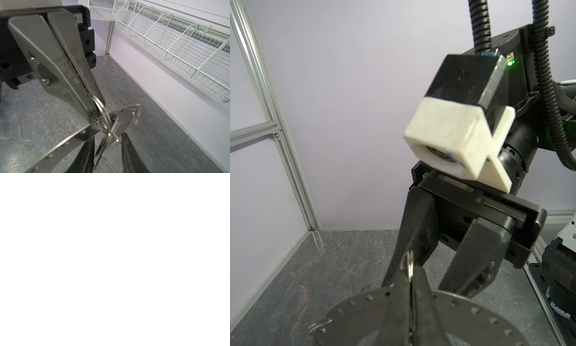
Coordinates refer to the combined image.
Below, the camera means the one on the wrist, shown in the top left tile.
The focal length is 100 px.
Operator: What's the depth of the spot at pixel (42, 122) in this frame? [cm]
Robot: 37.0 cm.
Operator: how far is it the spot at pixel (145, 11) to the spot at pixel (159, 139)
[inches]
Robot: 23.9 in.
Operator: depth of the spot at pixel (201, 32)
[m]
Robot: 0.391 m.
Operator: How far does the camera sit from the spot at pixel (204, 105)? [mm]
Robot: 461 mm.
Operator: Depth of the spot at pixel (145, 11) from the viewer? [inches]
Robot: 21.1 in.
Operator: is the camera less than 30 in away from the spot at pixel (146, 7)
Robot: Yes.
